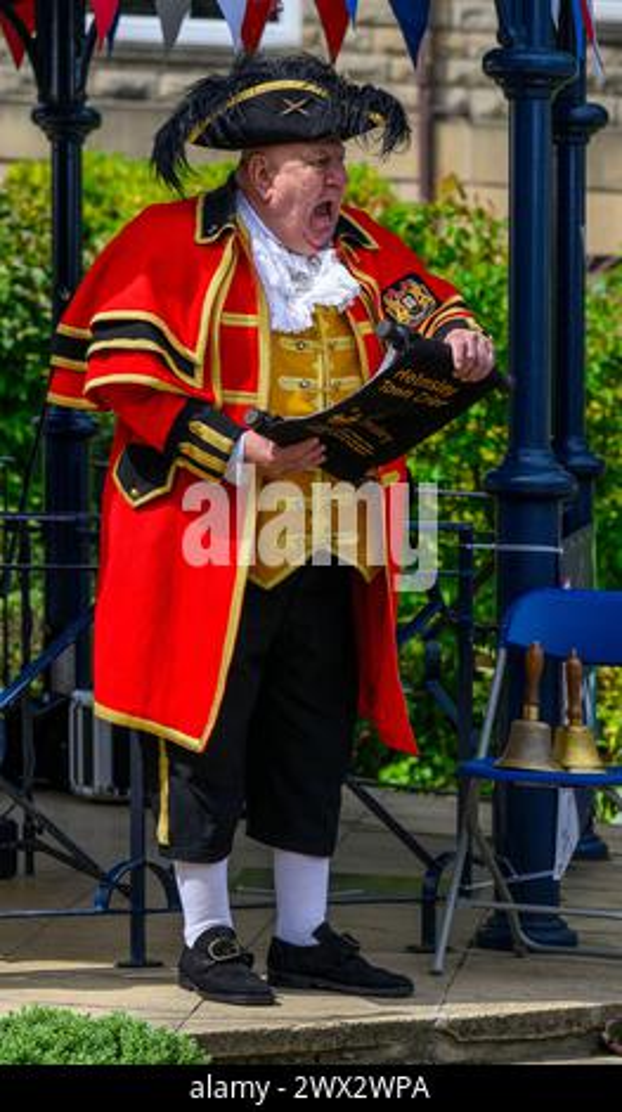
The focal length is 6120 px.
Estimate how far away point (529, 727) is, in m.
13.570
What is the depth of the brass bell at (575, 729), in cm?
1359.4
